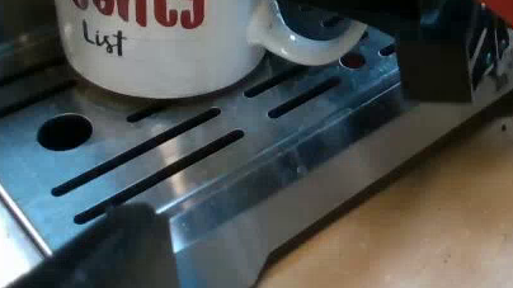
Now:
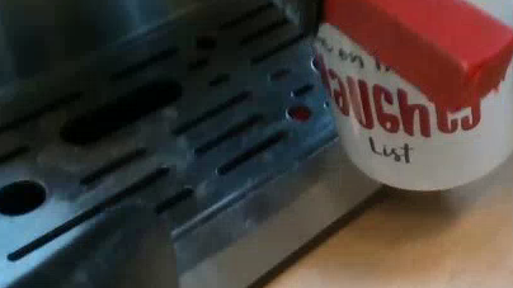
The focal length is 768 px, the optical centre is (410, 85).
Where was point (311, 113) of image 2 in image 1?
[365, 61]
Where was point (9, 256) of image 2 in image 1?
[53, 191]
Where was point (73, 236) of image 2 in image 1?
[120, 174]
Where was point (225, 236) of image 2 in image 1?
[275, 182]
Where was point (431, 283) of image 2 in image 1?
[483, 244]
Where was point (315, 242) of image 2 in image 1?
[364, 196]
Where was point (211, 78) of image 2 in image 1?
hidden
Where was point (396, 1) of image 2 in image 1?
out of view
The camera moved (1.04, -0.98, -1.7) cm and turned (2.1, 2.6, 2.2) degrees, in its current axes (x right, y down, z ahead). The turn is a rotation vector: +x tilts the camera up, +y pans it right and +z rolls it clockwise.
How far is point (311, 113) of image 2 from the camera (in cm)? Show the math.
Same point in image 1: (365, 61)
Lens distortion: small
Corrected for the turn = (365, 61) rotated by (-2.1, -2.6, -2.2) degrees = (330, 92)
Disparity in y = 92 - 113 = -21 px
Pixels from centre = 92 - 85 = 7 px
Depth = (focal length * move down - pixels from centre * move ahead) / disparity = (768 * (-0.98) - 7 * (-1.7)) / (-21) = (-752.64 - (-11.9)) / (-21) = -740.74 / (-21) = 35.3 cm
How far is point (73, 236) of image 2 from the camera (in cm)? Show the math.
Same point in image 1: (120, 174)
Lens distortion: small
Corrected for the turn = (120, 174) rotated by (-2.1, -2.6, -2.2) degrees = (82, 217)
Disparity in y = 217 - 236 = -19 px
Pixels from centre = 217 - 85 = 132 px
Depth = (focal length * move down - pixels from centre * move ahead) / disparity = (768 * (-0.98) - 132 * (-1.7)) / (-19) = (-752.64 - (-224.4)) / (-19) = -528.24 / (-19) = 27.8 cm
